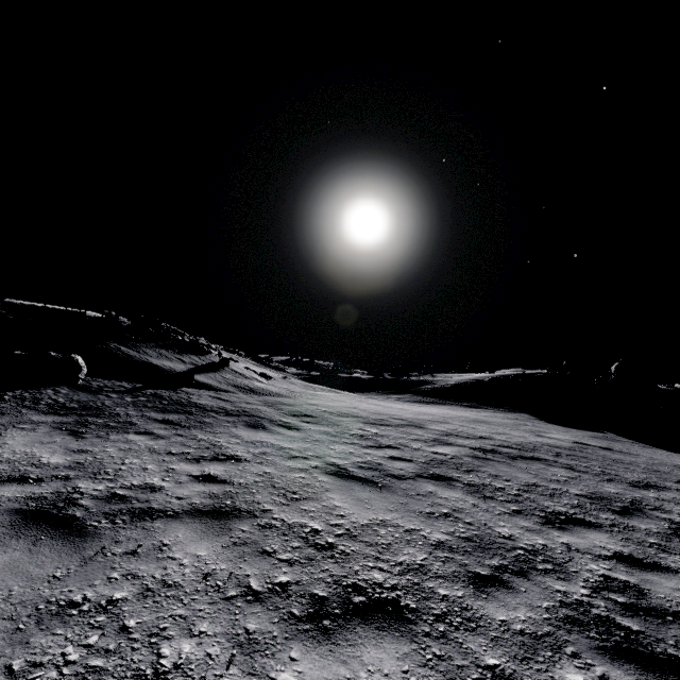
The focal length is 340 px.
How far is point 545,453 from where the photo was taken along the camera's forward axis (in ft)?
32.0

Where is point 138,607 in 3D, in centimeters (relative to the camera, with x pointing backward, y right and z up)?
(-264, -156, -208)

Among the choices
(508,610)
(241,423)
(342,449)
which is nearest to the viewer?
(508,610)

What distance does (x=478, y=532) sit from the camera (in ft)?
14.8

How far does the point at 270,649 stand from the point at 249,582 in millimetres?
729

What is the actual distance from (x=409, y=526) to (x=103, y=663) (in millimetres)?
3371

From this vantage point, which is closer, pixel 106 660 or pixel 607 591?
pixel 106 660

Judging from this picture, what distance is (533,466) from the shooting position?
813 cm

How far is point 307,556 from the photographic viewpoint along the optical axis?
356 cm

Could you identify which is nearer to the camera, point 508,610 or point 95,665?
point 95,665

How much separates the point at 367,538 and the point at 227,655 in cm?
206

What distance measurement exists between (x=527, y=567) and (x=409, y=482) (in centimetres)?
246

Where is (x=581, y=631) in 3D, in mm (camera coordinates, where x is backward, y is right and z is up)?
(-2932, 2084, -2515)

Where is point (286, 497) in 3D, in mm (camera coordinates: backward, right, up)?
(-4910, -775, -2279)

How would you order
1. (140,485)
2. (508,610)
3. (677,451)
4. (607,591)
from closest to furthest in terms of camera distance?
1. (508,610)
2. (607,591)
3. (140,485)
4. (677,451)

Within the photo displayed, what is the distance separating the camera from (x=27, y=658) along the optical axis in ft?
7.03

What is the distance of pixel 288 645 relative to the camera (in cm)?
246

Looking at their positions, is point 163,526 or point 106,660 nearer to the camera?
point 106,660

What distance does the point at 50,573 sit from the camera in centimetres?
289

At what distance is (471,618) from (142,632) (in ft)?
8.54

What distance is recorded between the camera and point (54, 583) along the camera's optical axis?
9.12ft

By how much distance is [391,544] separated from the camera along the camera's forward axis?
13.1 ft

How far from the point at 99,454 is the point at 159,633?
4454mm
